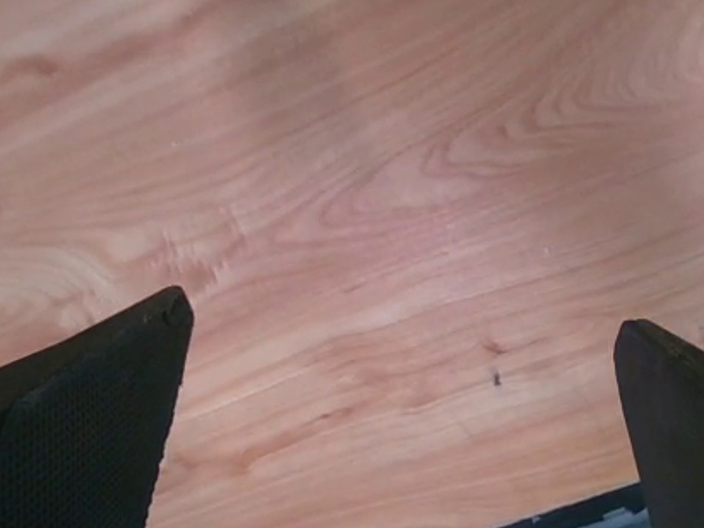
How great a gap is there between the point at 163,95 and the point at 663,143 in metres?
0.179

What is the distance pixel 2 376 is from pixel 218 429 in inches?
8.79

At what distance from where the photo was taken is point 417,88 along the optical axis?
25.4cm

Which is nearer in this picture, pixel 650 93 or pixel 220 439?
pixel 650 93

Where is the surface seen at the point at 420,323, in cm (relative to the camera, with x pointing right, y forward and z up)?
(2.8, 29.4, -2.3)

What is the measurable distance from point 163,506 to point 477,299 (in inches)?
6.85

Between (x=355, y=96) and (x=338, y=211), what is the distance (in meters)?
0.044

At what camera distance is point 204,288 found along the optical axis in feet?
0.970

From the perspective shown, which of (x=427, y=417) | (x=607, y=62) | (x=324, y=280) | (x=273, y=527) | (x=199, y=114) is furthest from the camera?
(x=273, y=527)

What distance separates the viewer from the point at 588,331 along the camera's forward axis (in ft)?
0.947

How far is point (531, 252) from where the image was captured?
10.90 inches

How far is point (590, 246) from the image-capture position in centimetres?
27.3

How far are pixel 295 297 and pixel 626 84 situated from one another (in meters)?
0.146

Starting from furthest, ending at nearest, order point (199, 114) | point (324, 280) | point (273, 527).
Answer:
point (273, 527) → point (324, 280) → point (199, 114)

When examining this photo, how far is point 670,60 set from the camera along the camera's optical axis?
24.2cm

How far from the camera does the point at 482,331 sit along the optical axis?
293mm

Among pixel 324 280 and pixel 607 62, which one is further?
pixel 324 280

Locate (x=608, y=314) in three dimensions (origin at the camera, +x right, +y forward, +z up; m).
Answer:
(0.101, 0.285, -0.020)

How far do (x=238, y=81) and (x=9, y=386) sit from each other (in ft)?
0.575

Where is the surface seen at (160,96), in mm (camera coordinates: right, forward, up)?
(-67, 264, 59)

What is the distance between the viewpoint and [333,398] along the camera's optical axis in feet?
1.025

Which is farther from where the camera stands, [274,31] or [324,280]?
[324,280]

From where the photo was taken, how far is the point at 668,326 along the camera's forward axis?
284 mm
